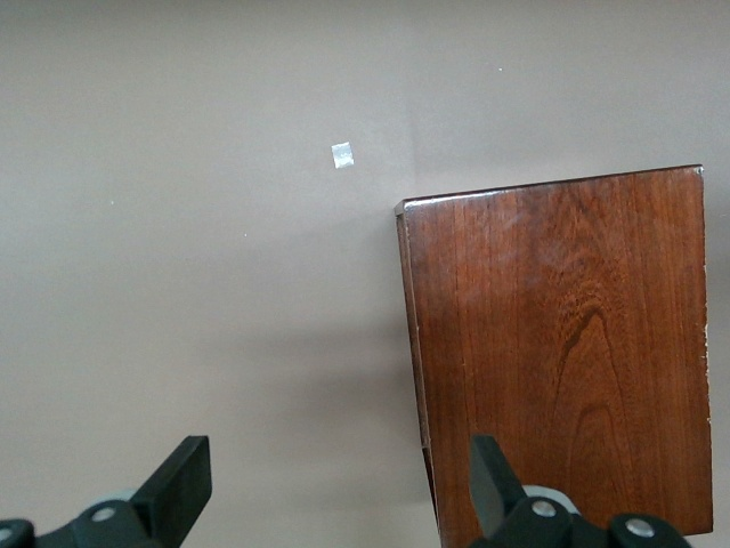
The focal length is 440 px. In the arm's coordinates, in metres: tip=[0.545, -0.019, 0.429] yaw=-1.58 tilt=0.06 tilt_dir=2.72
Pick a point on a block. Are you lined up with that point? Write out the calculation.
Block: pixel (556, 305)
Where the gripper would land: (369, 278)
Gap right in the image ~ 0.169 m
Gap up in the image ~ 0.003 m
Image right, in the arm's axes = (cos(yaw), sin(yaw)) = (cos(-1.58), sin(-1.58)) = (-0.009, -1.000)
Image up, in the arm's axes = (-sin(yaw), cos(yaw)) = (1.000, -0.009)
Move = gap right * image right + gap up * image up = 0.169 * (-0.009, -1.000) + 0.003 * (1.000, -0.009) = (0.001, -0.169) m
Target = tip + move = (0.545, -0.019) + (0.001, -0.169) = (0.546, -0.188) m
Distance to move = sqrt(0.001**2 + (-0.169)**2) = 0.169 m
Lined up (within 0.02 m)? 0.169 >= 0.02, so no
